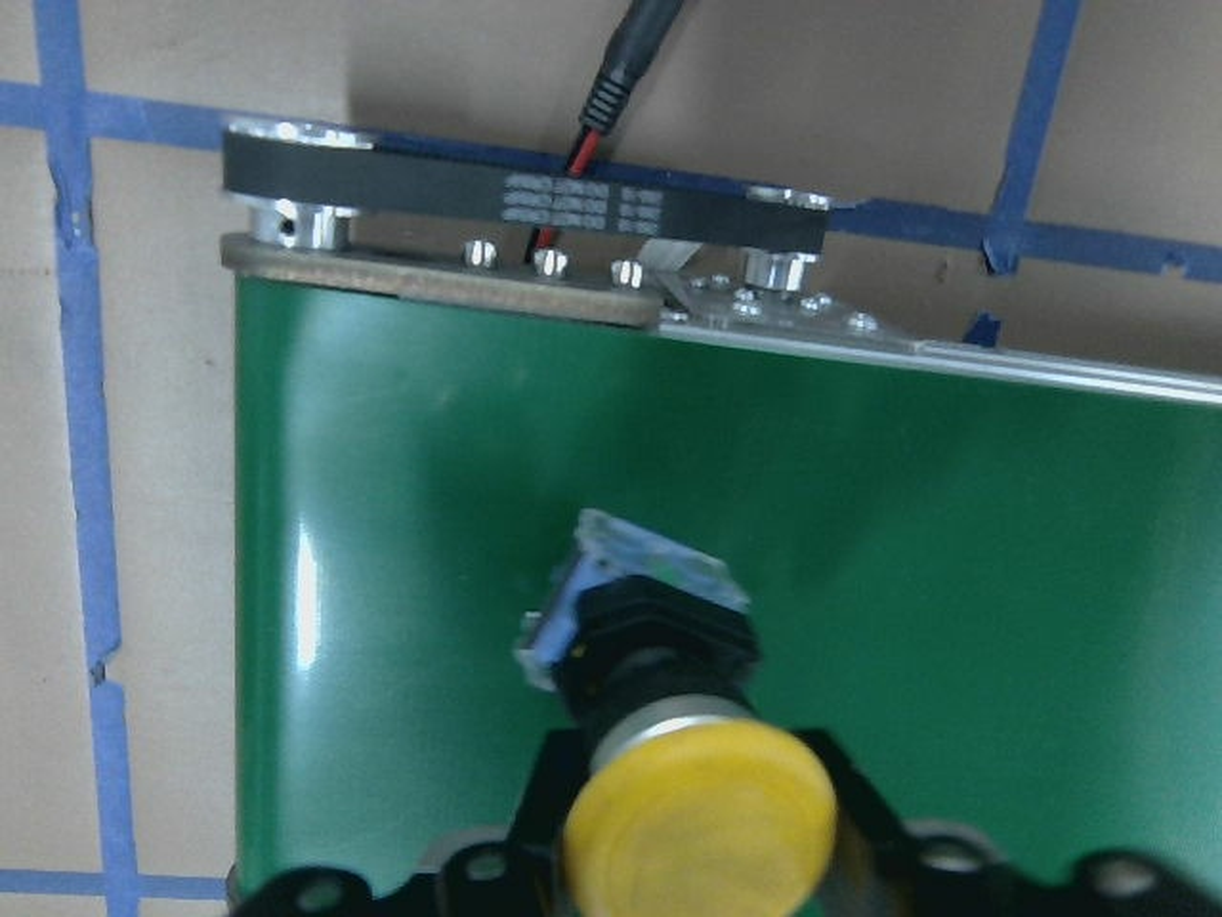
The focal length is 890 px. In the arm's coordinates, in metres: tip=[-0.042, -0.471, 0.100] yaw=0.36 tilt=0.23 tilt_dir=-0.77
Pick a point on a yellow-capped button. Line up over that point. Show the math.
Yellow-capped button: pixel (711, 820)
Where the gripper would land: (685, 779)
Gap right in the picture ≈ -0.001 m
Gap up in the picture ≈ 0.017 m, after correcting for the viewing angle (in raw pixels, the point is below the landing spot)
Picture right, in the arm's axes = (cos(yaw), sin(yaw)) = (cos(0.36), sin(0.36)) = (0.936, 0.352)
Picture up, in the arm's axes = (-sin(yaw), cos(yaw)) = (-0.352, 0.936)
Move = gap right × picture right + gap up × picture up = -0.001 × (0.936, 0.352) + 0.017 × (-0.352, 0.936) = (-0.007, 0.016) m
Target = tip + move = (-0.042, -0.471) + (-0.007, 0.016) = (-0.049, -0.455) m
Length of the move = √((-0.007)² + 0.016²) = 0.017 m
Lined up before moving (within 0.02 m)? 0.017 < 0.02, so yes
